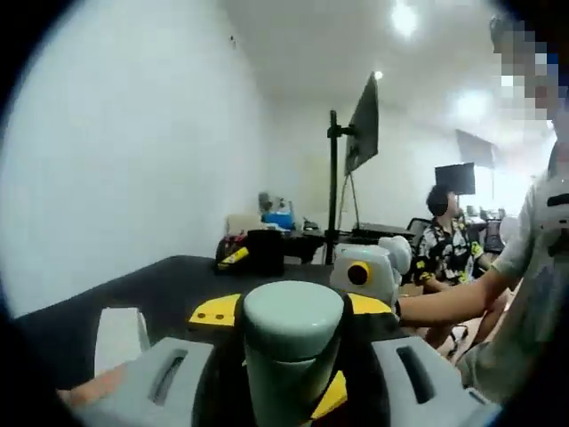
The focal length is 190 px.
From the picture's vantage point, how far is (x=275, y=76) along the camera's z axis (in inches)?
71.01

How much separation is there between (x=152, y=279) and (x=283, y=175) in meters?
2.118

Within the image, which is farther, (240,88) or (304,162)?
(304,162)

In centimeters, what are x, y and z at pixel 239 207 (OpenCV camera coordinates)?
(-41.1, -4.6, 154.8)

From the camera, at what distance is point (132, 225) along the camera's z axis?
46.2cm

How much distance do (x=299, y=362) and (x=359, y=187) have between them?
2515 mm

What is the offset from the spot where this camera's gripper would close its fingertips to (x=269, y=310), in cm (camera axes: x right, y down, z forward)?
(-0.7, 0.2, -3.3)

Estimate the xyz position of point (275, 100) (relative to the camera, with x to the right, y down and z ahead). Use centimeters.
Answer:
(-18.8, -158.8, 232.0)

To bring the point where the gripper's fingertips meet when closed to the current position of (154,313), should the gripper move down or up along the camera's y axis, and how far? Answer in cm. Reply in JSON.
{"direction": "down", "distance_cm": 15.6}

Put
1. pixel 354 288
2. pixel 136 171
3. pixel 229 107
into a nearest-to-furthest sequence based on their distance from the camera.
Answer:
pixel 354 288 < pixel 136 171 < pixel 229 107

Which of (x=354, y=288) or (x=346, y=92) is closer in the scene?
(x=354, y=288)

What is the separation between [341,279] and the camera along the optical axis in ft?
0.630

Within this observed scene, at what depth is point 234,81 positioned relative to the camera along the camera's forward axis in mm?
1181

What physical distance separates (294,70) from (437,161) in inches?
98.65

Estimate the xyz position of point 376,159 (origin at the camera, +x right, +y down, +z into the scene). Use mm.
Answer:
(1214, -737, 2315)

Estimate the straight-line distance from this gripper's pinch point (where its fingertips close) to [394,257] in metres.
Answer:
0.131

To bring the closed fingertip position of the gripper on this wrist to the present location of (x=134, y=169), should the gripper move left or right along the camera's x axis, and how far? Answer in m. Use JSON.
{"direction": "left", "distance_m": 0.511}

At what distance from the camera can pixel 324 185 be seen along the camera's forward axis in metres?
2.382

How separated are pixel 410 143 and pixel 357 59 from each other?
4.903ft

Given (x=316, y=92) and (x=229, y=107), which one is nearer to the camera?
(x=229, y=107)

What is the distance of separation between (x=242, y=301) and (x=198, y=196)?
3.053 ft

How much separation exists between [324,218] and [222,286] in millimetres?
2054

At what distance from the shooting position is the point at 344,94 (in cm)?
212.6

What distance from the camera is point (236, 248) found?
0.617 meters

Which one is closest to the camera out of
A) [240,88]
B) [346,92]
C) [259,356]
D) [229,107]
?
[259,356]

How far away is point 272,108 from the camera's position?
2.336m

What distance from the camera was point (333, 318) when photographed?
0.279 feet
